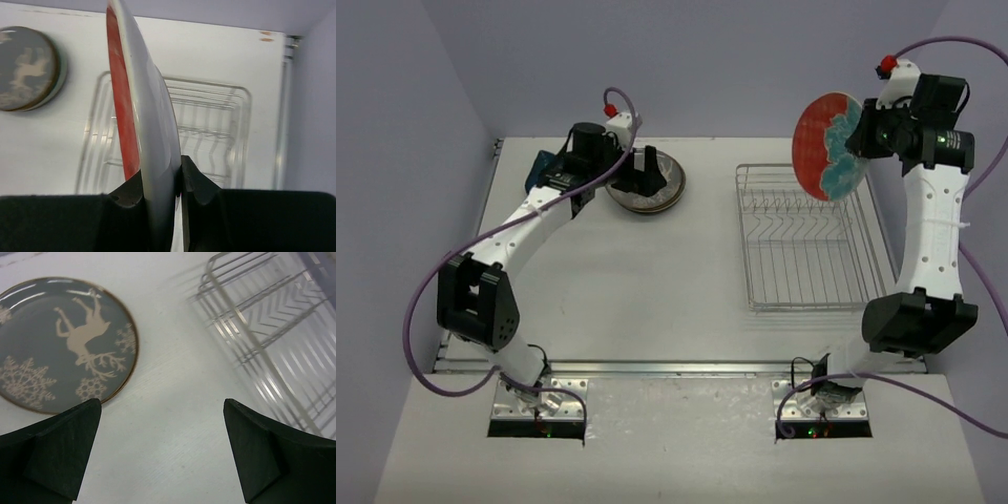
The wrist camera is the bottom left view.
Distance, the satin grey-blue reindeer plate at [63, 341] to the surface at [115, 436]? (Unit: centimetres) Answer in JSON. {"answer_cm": 17.3}
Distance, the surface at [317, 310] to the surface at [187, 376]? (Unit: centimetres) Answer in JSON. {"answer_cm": 42.6}
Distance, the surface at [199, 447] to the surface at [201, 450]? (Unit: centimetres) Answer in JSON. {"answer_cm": 0.8}
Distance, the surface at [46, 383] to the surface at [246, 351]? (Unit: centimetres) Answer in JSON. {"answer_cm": 38.9}
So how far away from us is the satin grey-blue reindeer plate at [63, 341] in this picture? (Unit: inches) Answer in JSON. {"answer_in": 12.2}
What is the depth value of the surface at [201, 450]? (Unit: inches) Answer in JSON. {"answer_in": 15.1}
